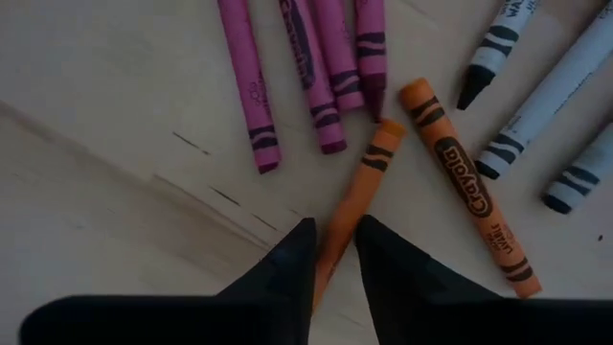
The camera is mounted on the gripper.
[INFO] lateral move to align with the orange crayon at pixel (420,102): right: 22 millimeters
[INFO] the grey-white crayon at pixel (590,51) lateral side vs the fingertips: right
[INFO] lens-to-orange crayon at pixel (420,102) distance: 89 millimeters
